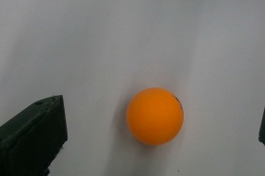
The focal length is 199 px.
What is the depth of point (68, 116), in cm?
16.1
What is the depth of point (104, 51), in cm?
17.2
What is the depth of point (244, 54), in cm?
18.0
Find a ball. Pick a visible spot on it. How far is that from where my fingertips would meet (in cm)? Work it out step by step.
Where the fingertips would meet: at (162, 102), depth ≈ 11.4 cm
Ball: at (155, 116), depth ≈ 12.8 cm
Ahead = object depth - fingertip depth = 12.8 - 11.4 = 1.4 cm
Right of the fingertips ≈ -0.3 cm
Down from the fingertips ≈ 1.0 cm
Total distance = sqrt(ahead^2 + right^2 + down^2) = sqrt(1.4^2 + (-0.3)^2 + 1.0^2) = 1.7 cm
